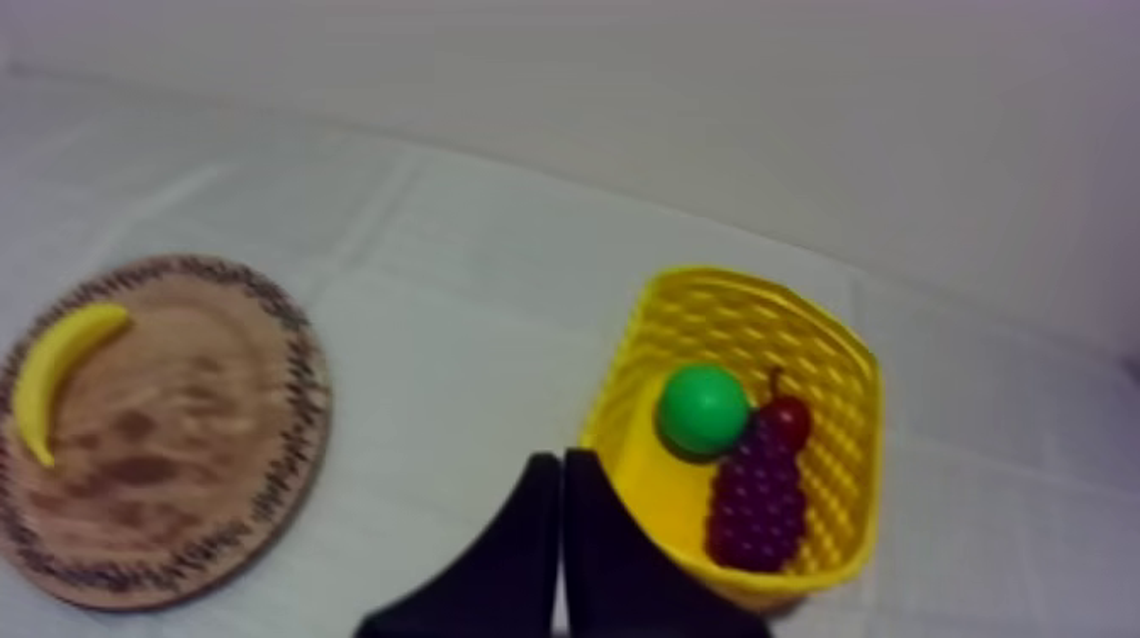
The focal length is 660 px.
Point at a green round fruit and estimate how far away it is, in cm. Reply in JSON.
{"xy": [703, 408], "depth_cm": 44.3}
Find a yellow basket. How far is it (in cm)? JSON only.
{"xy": [757, 306], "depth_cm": 46.9}
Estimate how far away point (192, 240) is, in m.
0.521
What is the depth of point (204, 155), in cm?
59.8
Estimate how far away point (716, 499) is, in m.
0.428
